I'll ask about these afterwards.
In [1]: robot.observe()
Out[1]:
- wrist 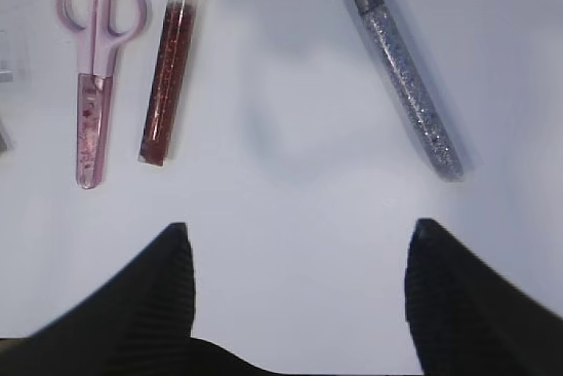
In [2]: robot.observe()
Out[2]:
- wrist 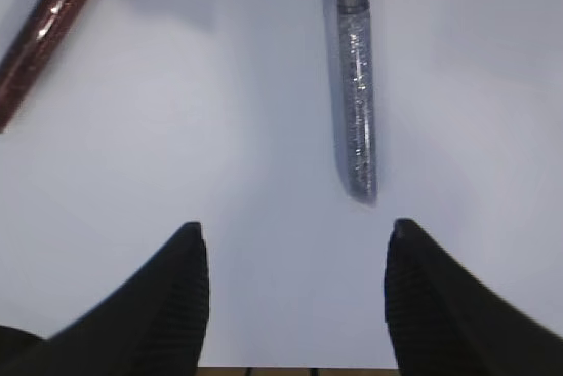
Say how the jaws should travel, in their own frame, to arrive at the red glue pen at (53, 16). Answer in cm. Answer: left 9.0 cm, then up 3.2 cm, then forward 9.5 cm
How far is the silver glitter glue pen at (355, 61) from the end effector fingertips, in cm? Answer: 11.9 cm
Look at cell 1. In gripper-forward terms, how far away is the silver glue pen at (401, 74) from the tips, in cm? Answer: 14.0 cm
